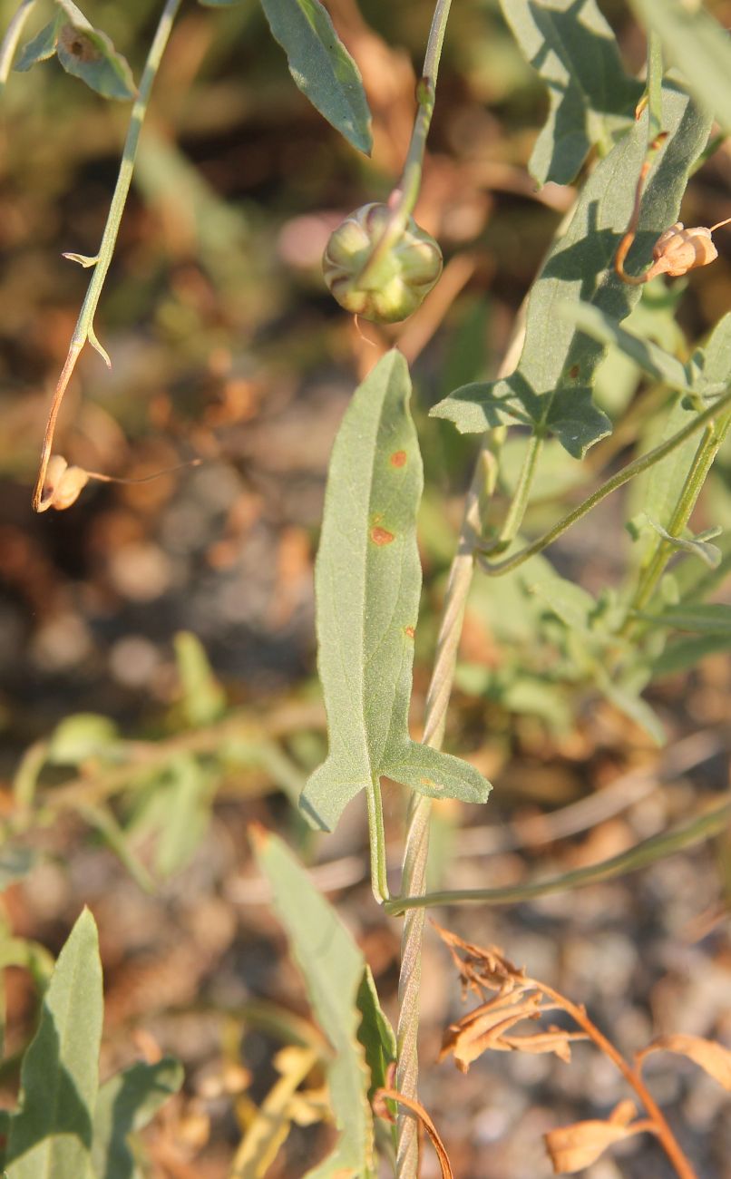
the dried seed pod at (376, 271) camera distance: 104 millimetres.
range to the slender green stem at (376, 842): 111 millimetres.
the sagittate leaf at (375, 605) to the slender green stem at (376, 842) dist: 16 millimetres.
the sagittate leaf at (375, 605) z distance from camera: 110 millimetres.
